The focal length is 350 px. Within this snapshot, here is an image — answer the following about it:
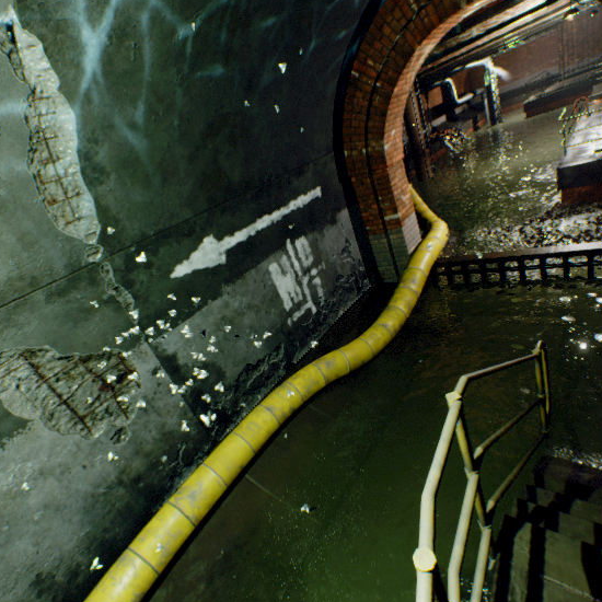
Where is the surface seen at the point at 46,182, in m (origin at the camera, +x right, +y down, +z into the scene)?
(-1.95, -0.90, 2.77)

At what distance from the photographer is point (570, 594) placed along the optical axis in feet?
5.65

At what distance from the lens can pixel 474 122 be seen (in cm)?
3519

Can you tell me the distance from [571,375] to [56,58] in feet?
18.2

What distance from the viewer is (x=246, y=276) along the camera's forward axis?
4.68 metres

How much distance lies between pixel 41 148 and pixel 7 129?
236 millimetres

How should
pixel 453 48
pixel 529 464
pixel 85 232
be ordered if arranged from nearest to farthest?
1. pixel 85 232
2. pixel 529 464
3. pixel 453 48

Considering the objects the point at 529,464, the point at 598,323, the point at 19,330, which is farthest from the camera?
the point at 598,323

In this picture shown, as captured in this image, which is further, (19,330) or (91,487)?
(91,487)

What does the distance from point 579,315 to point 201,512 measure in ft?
17.9

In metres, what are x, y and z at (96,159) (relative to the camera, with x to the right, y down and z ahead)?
(-1.69, -1.17, 3.00)

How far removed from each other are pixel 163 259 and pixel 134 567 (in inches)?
115

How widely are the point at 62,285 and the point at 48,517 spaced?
1.97 m

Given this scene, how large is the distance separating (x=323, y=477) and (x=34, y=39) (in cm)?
443

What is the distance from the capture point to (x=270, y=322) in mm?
5000

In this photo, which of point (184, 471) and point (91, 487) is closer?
point (91, 487)

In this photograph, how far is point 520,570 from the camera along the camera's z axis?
74.3 inches

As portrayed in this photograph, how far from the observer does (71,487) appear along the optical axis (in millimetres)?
3082

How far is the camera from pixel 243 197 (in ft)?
14.9

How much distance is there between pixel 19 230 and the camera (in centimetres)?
274

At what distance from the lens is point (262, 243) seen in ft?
16.0

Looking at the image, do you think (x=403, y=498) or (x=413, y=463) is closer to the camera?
(x=403, y=498)

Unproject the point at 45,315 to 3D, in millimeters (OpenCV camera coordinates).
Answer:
(-2155, 133, 3000)
